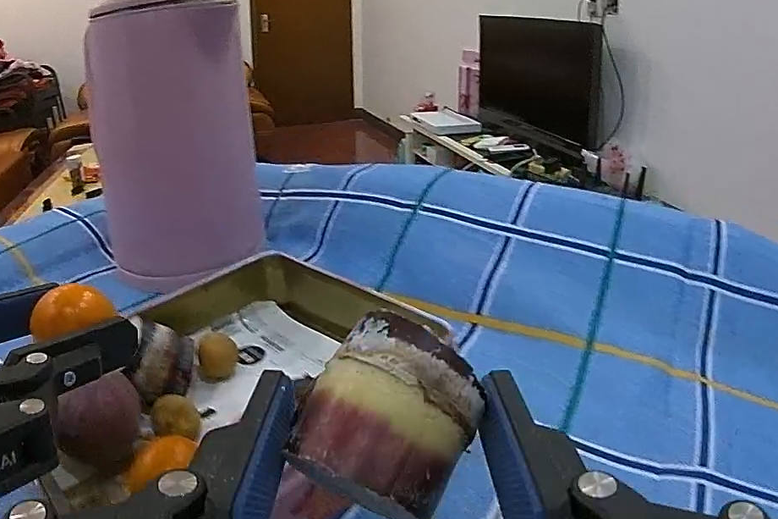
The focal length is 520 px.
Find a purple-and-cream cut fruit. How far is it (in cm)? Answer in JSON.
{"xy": [387, 421], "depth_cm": 9.4}
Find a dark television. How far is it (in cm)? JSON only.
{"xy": [538, 65], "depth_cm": 182.8}
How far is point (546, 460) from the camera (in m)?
0.081
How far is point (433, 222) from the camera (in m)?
0.400
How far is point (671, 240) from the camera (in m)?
0.332
